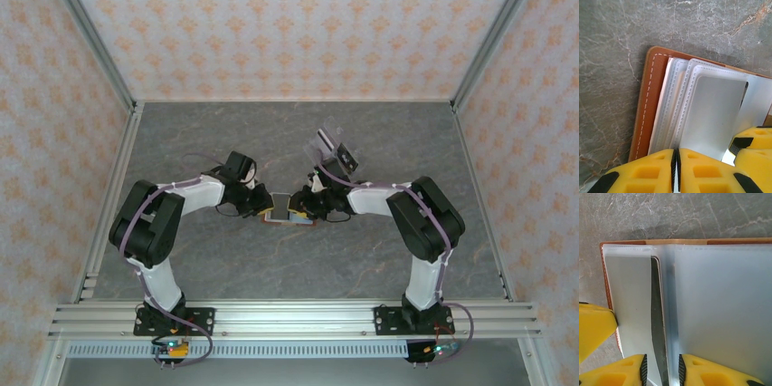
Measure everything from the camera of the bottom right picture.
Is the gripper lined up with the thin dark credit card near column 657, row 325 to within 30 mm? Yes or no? yes
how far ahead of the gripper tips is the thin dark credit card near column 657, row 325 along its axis 8 mm or so.
